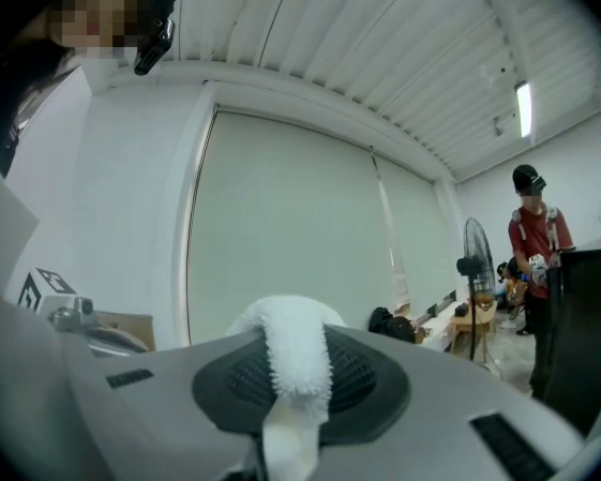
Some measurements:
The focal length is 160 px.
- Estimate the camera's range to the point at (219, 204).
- roughly 3.0 feet
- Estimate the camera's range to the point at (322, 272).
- roughly 3.7 feet
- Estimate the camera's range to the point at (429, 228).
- roughly 6.3 feet
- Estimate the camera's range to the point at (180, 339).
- roughly 1.8 feet
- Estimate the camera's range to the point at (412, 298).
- roughly 4.8 feet
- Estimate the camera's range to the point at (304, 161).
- roughly 4.2 feet
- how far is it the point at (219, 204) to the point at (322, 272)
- roughly 2.7 feet
